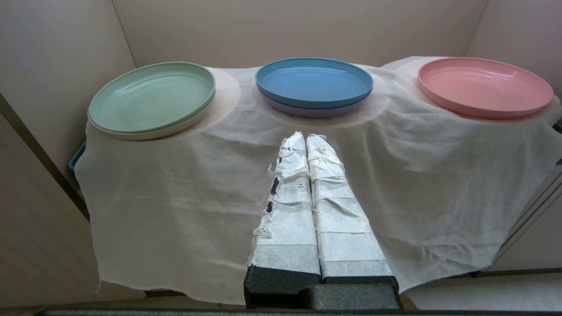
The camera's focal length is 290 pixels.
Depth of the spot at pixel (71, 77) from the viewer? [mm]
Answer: roughly 445 millimetres
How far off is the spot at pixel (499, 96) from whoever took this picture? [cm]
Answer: roughly 47.6 centimetres
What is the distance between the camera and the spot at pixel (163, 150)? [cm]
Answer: roughly 40.1 centimetres
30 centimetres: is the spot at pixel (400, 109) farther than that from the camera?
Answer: yes
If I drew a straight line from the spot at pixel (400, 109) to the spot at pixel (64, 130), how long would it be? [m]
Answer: roughly 0.517 metres
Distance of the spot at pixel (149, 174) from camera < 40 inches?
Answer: yes
